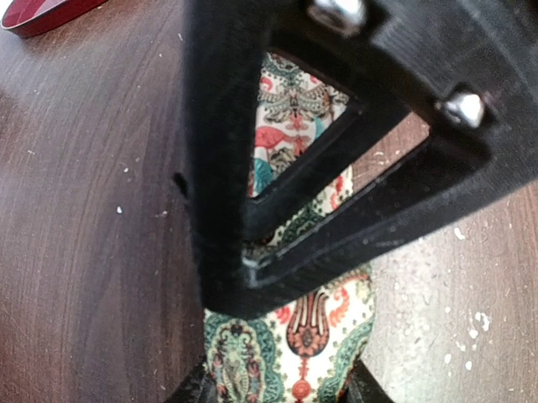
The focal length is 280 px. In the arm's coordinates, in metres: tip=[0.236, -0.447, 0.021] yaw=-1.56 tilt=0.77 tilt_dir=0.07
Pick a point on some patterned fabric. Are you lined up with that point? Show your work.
Patterned fabric: pixel (294, 354)
Where the gripper would land, going straight down: (279, 353)
Gap right in the image ≈ 0.006 m
Gap up in the image ≈ 0.004 m
Image right, in the arm's axes = (cos(yaw), sin(yaw)) = (cos(-1.56), sin(-1.56)) = (0.011, -1.000)
Image up, in the arm's axes = (-sin(yaw), cos(yaw)) = (1.000, 0.011)
Move = gap right × image right + gap up × image up = 0.006 × (0.011, -1.000) + 0.004 × (1.000, 0.011) = (0.004, -0.006) m
New position = tip + move = (0.236, -0.447) + (0.004, -0.006) = (0.240, -0.453) m
Distance to move = √(0.004² + (-0.006)²) = 0.007 m
Lined up (within 0.02 m)? 0.007 < 0.02, so yes
